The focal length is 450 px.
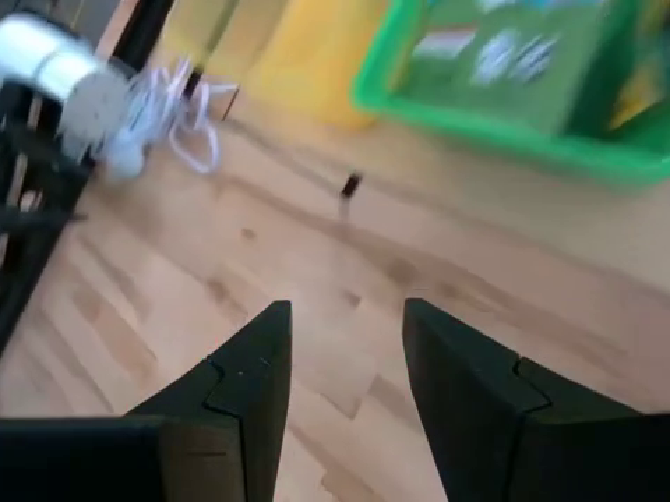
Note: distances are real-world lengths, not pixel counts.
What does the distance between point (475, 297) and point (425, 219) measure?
76mm

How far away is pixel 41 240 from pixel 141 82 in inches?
11.72

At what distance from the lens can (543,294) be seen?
317 millimetres

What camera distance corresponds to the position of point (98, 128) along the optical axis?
0.543 m

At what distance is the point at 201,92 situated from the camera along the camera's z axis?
54.6cm

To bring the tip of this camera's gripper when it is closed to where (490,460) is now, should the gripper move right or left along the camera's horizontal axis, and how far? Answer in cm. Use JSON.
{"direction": "right", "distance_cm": 1.8}

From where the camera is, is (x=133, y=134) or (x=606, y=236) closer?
(x=606, y=236)

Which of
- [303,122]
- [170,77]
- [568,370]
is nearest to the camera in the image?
[568,370]

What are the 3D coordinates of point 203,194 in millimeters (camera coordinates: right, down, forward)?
(-155, -66, 529)

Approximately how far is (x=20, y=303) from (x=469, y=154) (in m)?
0.696

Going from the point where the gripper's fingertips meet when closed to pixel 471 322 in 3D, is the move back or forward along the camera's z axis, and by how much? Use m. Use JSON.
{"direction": "forward", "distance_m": 0.228}

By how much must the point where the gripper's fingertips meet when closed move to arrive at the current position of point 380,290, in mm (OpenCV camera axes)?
(32, 15, 272)

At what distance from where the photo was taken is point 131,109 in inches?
22.54

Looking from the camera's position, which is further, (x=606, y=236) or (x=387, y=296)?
(x=387, y=296)

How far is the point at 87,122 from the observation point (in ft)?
1.725

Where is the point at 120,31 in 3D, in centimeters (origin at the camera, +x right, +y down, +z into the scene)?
(-33.9, -34.8, 70.0)

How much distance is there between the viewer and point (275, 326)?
0.292 ft

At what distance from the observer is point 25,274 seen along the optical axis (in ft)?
2.223

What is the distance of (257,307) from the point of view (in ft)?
1.460

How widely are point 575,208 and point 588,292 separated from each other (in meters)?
0.058

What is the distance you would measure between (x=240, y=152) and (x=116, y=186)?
23.8 cm

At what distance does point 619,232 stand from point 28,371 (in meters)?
0.738

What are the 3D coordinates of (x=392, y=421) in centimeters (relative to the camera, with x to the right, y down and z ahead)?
(4.3, 12.9, 34.9)

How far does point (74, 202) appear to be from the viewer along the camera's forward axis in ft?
2.244

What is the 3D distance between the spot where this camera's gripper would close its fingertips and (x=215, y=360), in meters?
0.043

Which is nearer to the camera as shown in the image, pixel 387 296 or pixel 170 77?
pixel 387 296

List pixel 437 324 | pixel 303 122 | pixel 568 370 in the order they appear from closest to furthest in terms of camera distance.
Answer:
pixel 437 324, pixel 568 370, pixel 303 122
